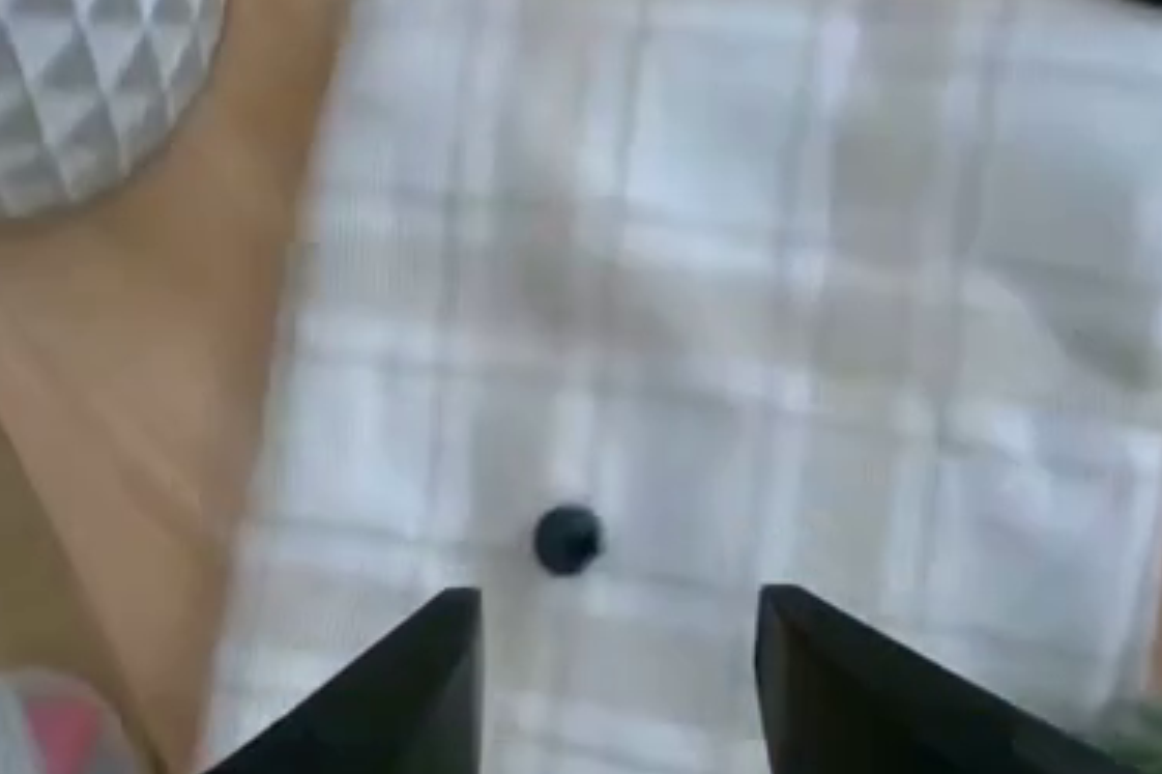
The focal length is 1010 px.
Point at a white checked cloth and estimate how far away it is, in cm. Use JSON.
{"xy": [750, 268], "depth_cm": 22.0}
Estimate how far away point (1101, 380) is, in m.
0.210
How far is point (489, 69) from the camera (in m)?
0.226
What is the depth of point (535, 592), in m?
0.224
